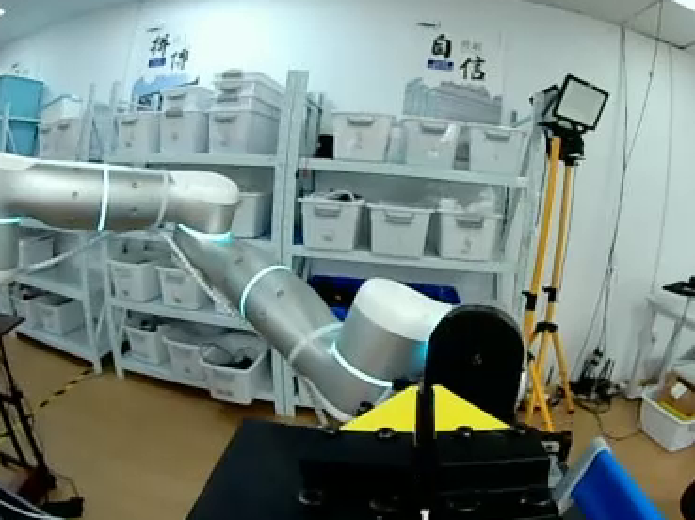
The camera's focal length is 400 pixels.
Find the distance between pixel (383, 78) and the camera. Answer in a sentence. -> Measured from the camera, pixel (383, 78) is 222.5 centimetres away.
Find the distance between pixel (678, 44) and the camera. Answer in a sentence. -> Measured from the camera, pixel (678, 44) is 182.6 centimetres away.
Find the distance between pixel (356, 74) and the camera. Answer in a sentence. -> Measured from the camera, pixel (356, 74) is 224.1 centimetres away.
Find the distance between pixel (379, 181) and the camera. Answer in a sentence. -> Measured from the camera, pixel (379, 181) is 221.0 centimetres away.
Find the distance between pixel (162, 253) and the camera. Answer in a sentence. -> Measured from the camera, pixel (162, 253) is 250.4 centimetres away.
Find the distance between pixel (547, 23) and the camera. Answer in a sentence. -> Measured from the camera, pixel (547, 23) is 201.3 centimetres away.
